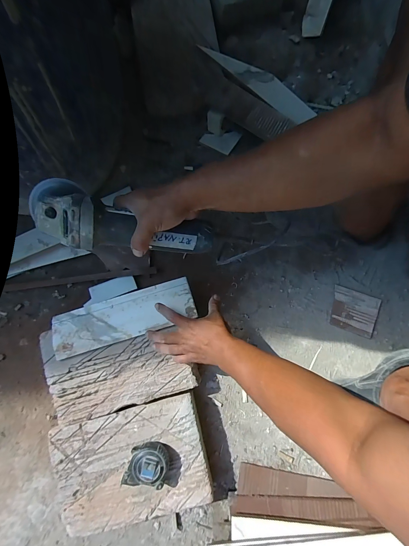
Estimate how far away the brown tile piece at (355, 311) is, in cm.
59.8
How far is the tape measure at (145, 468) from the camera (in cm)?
50.9
